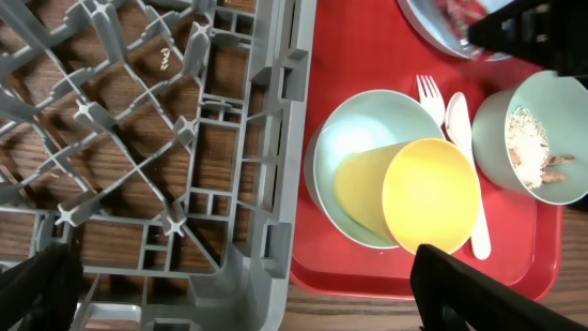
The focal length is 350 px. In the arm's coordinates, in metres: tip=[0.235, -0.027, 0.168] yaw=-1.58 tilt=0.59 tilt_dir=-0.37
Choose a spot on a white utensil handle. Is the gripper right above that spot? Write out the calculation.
White utensil handle: pixel (482, 250)
Going straight down, the gripper lands at: (192, 203)
Offset right in the picture ≈ 0.272 m
Offset up in the picture ≈ -0.048 m
Picture right, in the arm's axes = (cos(yaw), sin(yaw)) = (cos(-1.58), sin(-1.58)) = (-0.009, -1.000)
Picture up, in the arm's axes = (-sin(yaw), cos(yaw)) = (1.000, -0.009)
Move = offset right * picture right + offset up * picture up = 0.272 * (-0.009, -1.000) + (-0.048) * (1.000, -0.009) = (-0.050, -0.272) m
Goal = tip + move = (0.235, -0.027) + (-0.050, -0.272) = (0.185, -0.299) m
Length of the move = sqrt((-0.050)^2 + (-0.272)^2) = 0.277 m
Lined up (within 0.02 m)? 0.277 >= 0.02, so no
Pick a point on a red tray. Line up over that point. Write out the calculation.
Red tray: pixel (370, 53)
Going straight down, the gripper lands at: (192, 203)
Offset right in the picture ≈ 0.160 m
Offset up in the picture ≈ 0.132 m
Picture right, in the arm's axes = (cos(yaw), sin(yaw)) = (cos(-1.58), sin(-1.58)) = (-0.009, -1.000)
Picture up, in the arm's axes = (-sin(yaw), cos(yaw)) = (1.000, -0.009)
Move = offset right * picture right + offset up * picture up = 0.160 * (-0.009, -1.000) + 0.132 * (1.000, -0.009) = (0.131, -0.161) m
Goal = tip + move = (0.235, -0.027) + (0.131, -0.161) = (0.366, -0.188) m
Length of the move = sqrt(0.131^2 + (-0.161)^2) = 0.208 m
Lined up before moving (within 0.02 m)? 0.208 >= 0.02, so no
